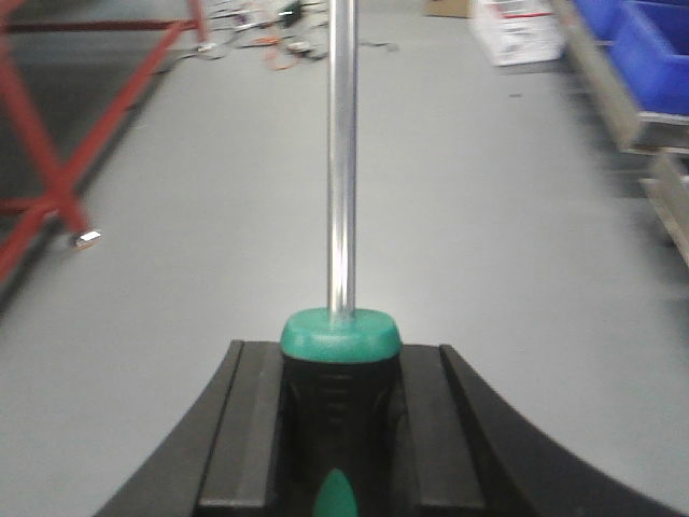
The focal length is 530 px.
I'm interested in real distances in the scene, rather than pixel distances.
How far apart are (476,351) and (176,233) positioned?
3.292ft

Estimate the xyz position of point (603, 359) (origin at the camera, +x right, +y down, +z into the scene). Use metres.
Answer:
(0.639, 0.293, 1.318)

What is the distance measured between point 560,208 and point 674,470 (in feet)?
2.724

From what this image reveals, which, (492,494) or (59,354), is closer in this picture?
(492,494)

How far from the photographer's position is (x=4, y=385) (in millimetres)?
1350

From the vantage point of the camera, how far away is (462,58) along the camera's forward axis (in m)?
2.459

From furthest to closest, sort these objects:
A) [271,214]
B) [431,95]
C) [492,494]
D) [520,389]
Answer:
1. [431,95]
2. [271,214]
3. [520,389]
4. [492,494]

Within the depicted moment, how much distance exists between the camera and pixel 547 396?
4.113 feet

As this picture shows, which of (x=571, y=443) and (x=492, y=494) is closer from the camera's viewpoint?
(x=492, y=494)

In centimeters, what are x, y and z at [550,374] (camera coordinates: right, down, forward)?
(50.0, 32.4, 129.4)

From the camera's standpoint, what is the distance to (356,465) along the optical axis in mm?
105

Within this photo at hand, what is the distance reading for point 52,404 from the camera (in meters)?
1.305

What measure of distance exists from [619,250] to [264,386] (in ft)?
5.516

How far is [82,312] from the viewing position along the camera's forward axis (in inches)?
59.25

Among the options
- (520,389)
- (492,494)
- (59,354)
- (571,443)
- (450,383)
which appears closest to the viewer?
(492,494)

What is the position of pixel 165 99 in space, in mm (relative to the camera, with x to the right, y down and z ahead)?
(-788, -623, 2358)

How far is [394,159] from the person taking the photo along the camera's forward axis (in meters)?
1.938

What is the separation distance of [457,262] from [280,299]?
1.730ft

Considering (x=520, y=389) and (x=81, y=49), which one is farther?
(x=81, y=49)

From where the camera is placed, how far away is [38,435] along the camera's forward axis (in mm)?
1248

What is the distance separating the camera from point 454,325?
4.610 feet

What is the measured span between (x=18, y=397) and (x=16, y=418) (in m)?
0.058

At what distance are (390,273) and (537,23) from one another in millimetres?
1439
